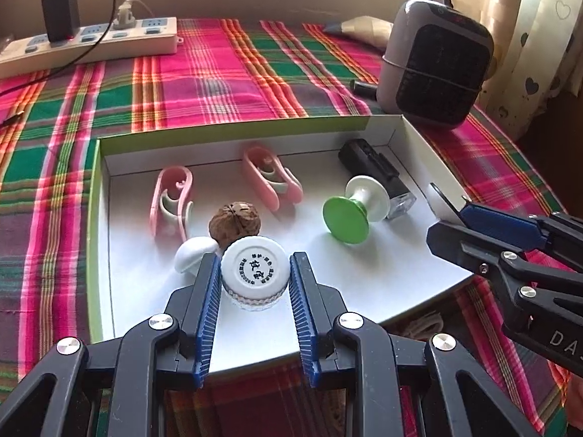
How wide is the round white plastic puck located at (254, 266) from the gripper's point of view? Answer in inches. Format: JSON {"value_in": 1.0}
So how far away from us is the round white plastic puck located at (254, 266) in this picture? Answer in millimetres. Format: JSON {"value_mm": 113}
